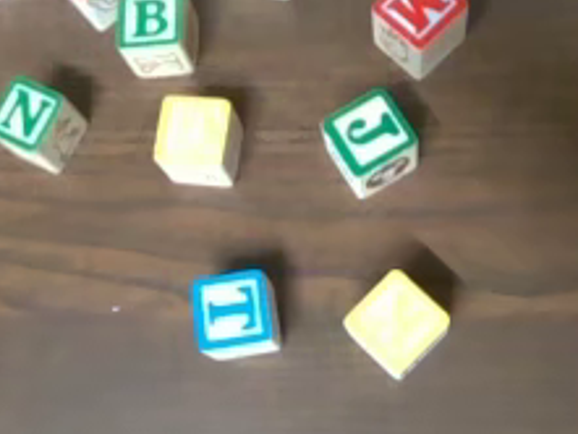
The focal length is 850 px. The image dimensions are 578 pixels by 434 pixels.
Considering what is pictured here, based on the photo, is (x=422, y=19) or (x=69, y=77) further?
(x=69, y=77)

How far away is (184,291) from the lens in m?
0.376

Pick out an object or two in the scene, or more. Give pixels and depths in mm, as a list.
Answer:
- blue block (239, 312): 339 mm
- yellow block (398, 322): 330 mm

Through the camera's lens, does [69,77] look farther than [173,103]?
Yes

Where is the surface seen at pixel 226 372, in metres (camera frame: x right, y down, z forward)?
(-0.027, 0.068, 0.364)

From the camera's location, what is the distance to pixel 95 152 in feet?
1.315

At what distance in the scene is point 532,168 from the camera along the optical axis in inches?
14.63

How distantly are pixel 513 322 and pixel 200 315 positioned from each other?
5.09 inches

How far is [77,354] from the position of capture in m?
0.375

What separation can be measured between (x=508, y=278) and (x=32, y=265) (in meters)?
0.213

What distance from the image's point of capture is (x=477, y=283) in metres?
0.361

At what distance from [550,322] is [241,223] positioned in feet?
0.450

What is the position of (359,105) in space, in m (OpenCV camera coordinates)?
(0.029, -0.045, 0.356)

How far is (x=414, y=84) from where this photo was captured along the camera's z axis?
389 mm

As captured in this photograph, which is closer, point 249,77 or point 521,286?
point 521,286

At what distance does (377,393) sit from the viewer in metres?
0.353

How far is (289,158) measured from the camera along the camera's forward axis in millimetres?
387

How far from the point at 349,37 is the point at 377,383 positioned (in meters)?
0.158
